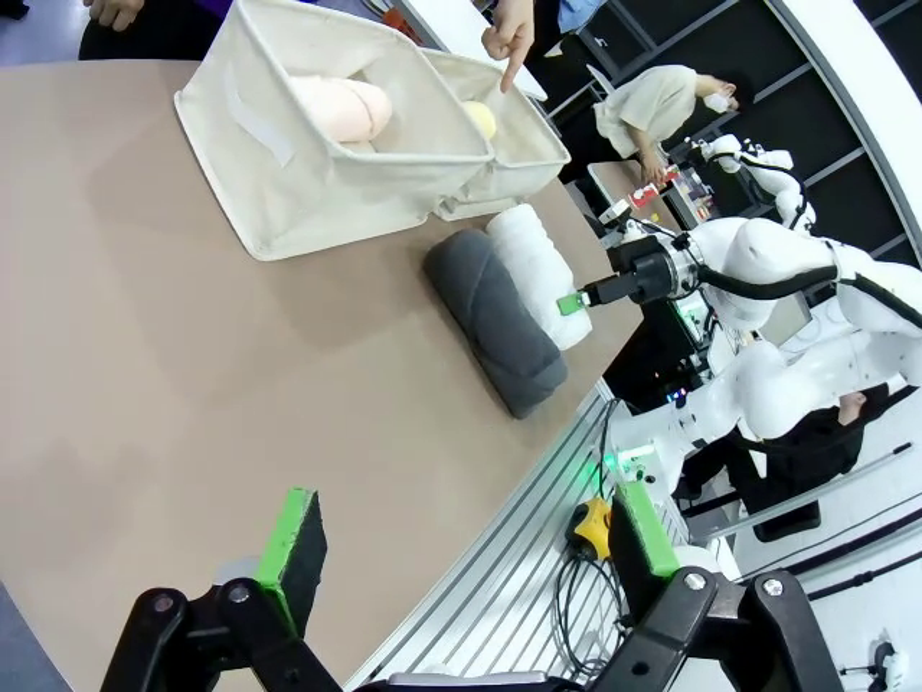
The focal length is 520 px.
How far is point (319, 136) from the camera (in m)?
0.36
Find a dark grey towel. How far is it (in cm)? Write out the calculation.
Pixel: (520, 359)
Endpoints: (445, 239), (545, 398)
Span in pixels = √((545 - 445)² + (398 - 239)²) = 188 px
Actual span ≈ 20.8 cm
Distance from the camera = focal length · actual span / span in pixels = 520 · 20.8 / 188 = 57.5 cm
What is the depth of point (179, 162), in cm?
41.2
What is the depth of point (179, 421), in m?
0.32
